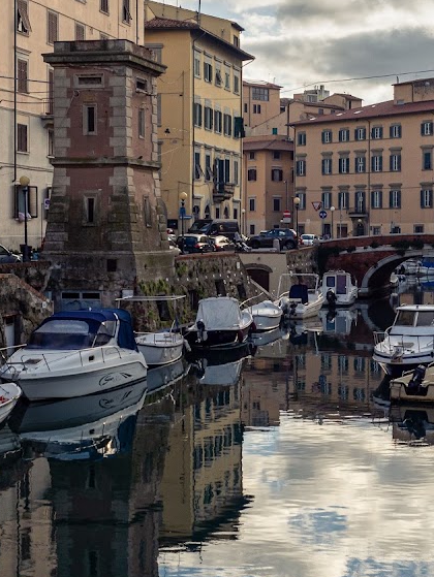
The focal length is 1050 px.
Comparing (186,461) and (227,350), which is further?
(227,350)

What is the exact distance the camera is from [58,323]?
3407 centimetres

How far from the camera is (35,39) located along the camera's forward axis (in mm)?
54597

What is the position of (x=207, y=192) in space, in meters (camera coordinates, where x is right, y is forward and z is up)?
(-0.73, 78.87, 7.20)

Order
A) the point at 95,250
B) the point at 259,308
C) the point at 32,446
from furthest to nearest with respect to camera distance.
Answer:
the point at 259,308, the point at 95,250, the point at 32,446

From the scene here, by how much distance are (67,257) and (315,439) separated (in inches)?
712

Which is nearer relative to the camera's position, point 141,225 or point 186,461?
point 186,461

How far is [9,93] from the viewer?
170ft

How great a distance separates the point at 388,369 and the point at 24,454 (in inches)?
681

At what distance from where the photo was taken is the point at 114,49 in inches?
1704

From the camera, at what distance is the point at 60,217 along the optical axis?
4457 cm

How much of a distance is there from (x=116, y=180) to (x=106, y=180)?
1.44 feet

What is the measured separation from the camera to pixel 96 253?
4415 centimetres

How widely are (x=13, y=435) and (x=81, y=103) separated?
1915cm

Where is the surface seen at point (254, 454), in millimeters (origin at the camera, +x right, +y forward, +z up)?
(991, 27650, -4349)

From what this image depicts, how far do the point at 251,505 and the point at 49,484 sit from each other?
490cm

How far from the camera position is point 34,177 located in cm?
5479

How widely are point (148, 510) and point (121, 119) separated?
24397mm

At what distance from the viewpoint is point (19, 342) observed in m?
36.7

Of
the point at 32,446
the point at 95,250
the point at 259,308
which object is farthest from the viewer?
the point at 259,308

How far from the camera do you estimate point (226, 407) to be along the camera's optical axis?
35.1m

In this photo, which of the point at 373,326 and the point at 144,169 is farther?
the point at 373,326

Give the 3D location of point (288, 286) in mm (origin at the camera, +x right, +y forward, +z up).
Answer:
(4953, 72484, 145)
